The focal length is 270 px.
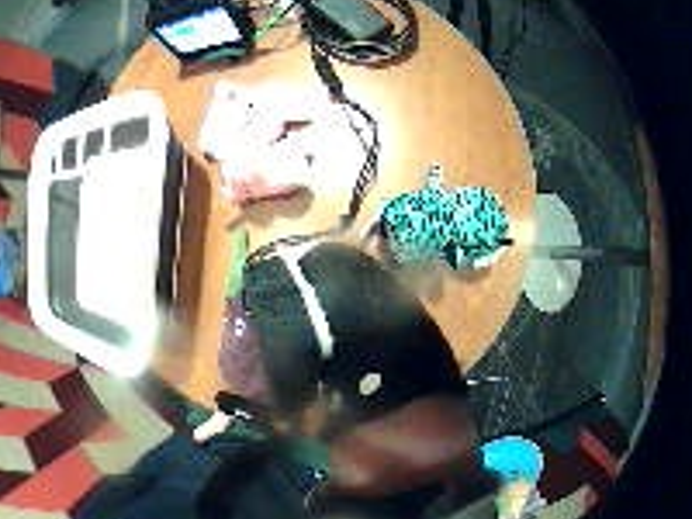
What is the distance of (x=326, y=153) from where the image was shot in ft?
1.121

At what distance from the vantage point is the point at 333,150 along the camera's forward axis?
0.342 m

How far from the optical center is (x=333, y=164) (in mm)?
342

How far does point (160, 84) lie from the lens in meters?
0.334

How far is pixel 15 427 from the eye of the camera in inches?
17.21

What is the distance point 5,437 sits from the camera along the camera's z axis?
13.81 inches

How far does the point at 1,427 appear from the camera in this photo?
367mm

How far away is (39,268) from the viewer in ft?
0.809

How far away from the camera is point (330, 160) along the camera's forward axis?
342 mm
